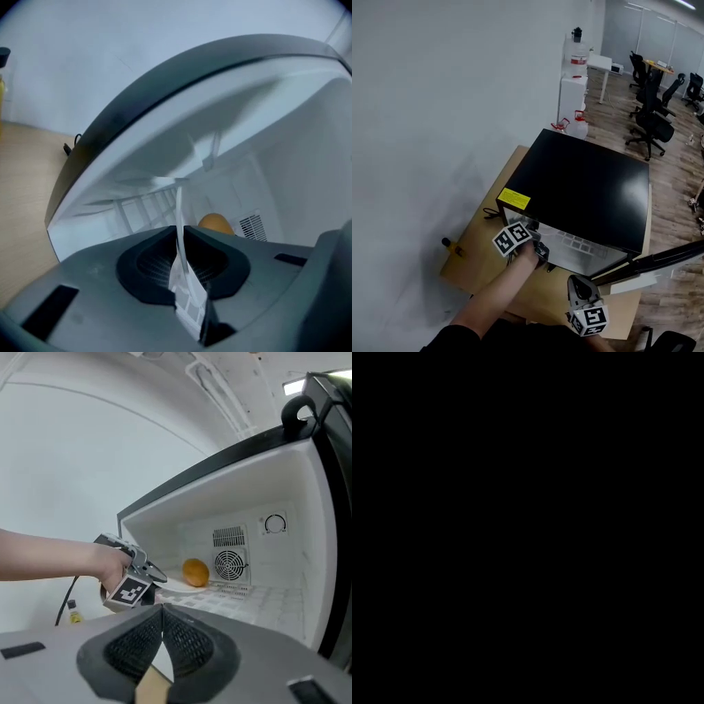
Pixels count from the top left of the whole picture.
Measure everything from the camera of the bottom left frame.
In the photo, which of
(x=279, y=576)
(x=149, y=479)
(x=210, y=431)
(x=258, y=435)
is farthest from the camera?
(x=210, y=431)

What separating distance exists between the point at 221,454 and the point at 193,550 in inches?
12.56

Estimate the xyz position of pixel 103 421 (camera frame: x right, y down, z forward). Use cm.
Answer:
(-40.8, -63.6, 60.7)

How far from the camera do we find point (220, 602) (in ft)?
0.73

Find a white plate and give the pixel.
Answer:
[180, 587]

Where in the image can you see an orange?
(193,573)

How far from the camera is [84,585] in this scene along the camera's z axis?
0.45 m

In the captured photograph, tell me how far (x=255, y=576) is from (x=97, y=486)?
69.7 centimetres

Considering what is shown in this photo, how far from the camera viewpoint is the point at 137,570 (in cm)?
21.4

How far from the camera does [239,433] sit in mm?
1835

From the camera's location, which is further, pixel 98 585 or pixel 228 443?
pixel 228 443

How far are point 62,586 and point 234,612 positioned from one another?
0.58 meters

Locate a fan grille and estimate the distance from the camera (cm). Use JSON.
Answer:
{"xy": [229, 566], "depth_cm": 32.3}

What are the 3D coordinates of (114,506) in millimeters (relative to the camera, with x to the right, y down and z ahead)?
(-301, -110, 614)

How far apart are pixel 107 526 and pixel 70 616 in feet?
1.36

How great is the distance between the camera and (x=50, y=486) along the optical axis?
1.313 feet

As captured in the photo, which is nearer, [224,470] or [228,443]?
[224,470]

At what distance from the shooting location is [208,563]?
372mm

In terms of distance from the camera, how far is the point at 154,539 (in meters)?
0.38

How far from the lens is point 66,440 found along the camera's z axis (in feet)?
1.48
